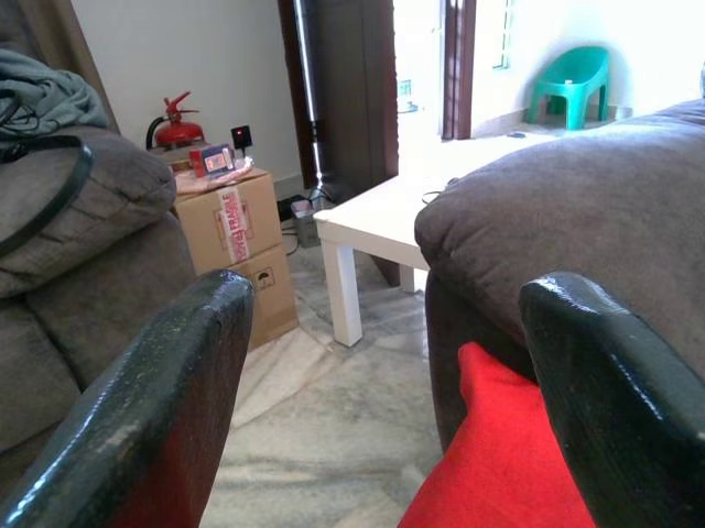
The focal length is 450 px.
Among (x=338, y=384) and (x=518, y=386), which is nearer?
(x=518, y=386)

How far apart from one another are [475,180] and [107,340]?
0.60 metres

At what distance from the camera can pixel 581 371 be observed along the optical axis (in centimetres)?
7.5

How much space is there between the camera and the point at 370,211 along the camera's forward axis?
0.95 metres

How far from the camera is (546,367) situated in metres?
0.09

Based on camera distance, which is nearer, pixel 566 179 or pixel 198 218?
pixel 566 179

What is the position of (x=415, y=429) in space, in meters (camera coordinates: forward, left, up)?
(0.888, -0.123, -0.338)

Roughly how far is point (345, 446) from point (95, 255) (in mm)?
559

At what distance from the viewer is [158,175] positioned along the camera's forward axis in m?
0.67

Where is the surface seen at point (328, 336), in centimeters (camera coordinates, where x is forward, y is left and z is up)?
(115.4, 6.5, -19.7)

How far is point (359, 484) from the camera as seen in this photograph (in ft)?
2.62

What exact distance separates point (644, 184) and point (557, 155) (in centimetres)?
8.3

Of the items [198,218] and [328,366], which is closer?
[198,218]

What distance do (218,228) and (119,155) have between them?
1.092 feet

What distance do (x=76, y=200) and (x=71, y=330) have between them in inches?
7.94

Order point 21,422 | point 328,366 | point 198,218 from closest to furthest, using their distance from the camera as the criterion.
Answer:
point 21,422 < point 198,218 < point 328,366

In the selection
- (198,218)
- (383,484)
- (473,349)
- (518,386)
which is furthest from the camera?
(198,218)

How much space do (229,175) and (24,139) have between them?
37.2 centimetres

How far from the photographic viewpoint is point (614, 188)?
40.2 cm

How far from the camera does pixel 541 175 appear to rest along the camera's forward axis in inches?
16.54

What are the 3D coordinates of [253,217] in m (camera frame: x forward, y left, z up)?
(1.022, 0.228, 0.097)

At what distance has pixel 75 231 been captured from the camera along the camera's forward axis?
1.943 ft

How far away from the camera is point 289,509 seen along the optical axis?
2.522 feet
